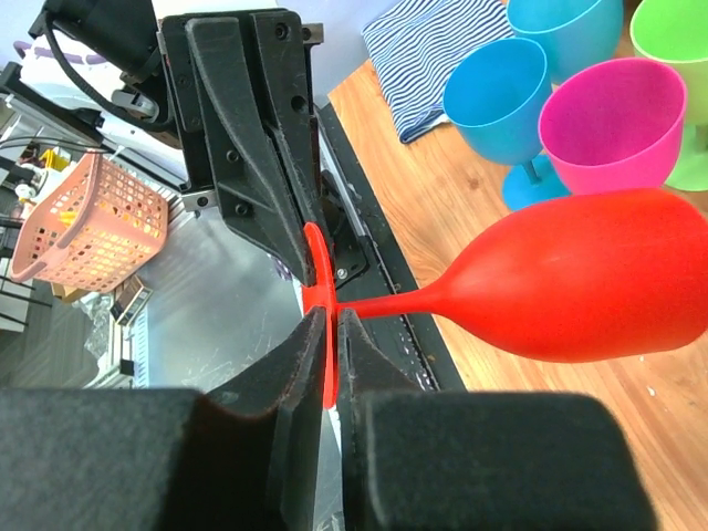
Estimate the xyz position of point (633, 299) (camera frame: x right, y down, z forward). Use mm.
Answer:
(112, 14, 169)

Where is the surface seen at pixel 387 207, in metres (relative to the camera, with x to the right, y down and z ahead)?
(0.049, -0.074, 0.574)

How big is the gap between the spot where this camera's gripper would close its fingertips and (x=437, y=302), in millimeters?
57

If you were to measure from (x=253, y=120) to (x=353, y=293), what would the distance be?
14.92 inches

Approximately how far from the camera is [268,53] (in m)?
0.191

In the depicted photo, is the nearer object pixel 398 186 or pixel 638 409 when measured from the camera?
pixel 638 409

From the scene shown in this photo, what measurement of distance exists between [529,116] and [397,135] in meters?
0.306

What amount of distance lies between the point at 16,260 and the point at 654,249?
41.27 inches

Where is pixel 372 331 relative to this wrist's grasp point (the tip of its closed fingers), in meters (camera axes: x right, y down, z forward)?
(0.032, 0.062, 0.366)

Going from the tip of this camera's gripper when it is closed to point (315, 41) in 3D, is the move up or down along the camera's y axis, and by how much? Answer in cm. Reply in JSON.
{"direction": "up", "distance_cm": 12.9}

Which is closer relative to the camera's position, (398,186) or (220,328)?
(398,186)

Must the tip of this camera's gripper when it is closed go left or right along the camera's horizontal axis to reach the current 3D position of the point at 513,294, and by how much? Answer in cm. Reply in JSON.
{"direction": "right", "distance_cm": 7.3}

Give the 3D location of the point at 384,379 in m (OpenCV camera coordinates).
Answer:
(0.007, 0.023, 0.084)

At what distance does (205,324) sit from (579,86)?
60.8cm

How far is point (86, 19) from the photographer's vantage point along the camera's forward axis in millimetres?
226

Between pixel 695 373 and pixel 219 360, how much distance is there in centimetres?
56.7

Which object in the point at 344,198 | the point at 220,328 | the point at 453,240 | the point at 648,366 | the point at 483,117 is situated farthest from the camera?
the point at 220,328

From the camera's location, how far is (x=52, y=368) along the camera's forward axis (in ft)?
8.968

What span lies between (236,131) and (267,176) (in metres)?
0.024

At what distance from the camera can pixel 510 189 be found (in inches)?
18.81

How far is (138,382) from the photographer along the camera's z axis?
74.7 centimetres

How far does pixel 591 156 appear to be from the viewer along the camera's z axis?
0.340 m

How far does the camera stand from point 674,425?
1.071 feet

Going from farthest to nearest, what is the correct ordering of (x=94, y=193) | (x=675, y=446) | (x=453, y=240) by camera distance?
(x=94, y=193) > (x=453, y=240) > (x=675, y=446)

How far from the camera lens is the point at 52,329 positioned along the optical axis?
2951 millimetres

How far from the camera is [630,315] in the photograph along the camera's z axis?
0.559 ft

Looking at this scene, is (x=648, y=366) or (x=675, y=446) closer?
(x=675, y=446)
